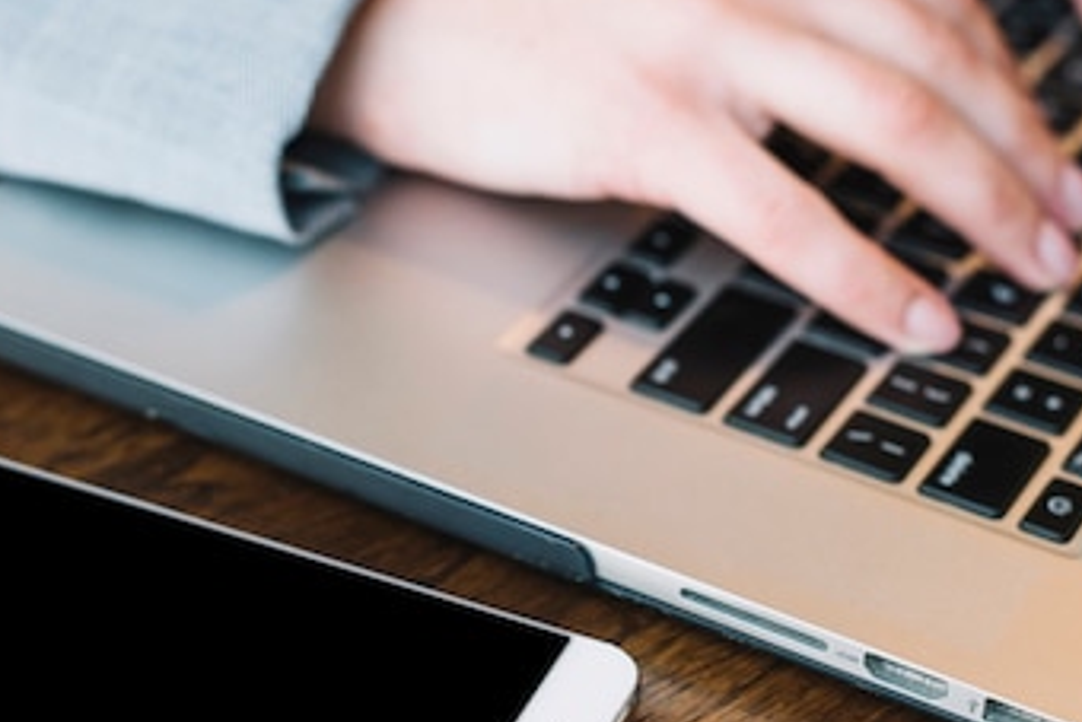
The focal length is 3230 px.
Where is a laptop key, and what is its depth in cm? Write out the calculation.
Pixel: (714, 348)
Edges: (647, 395), (778, 300)
Apparent size = √((778 − 647)² + (395 − 300)²) = 162 px
True size ≈ 2.9 cm
Depth = focal length × true size / apparent size = 3230 × 2.9 / 162 = 57.8 cm
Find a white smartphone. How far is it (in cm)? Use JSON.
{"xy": [144, 682], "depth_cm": 51.1}
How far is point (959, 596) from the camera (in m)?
0.52
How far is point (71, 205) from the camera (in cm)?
61.0
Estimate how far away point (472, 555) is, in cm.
55.1
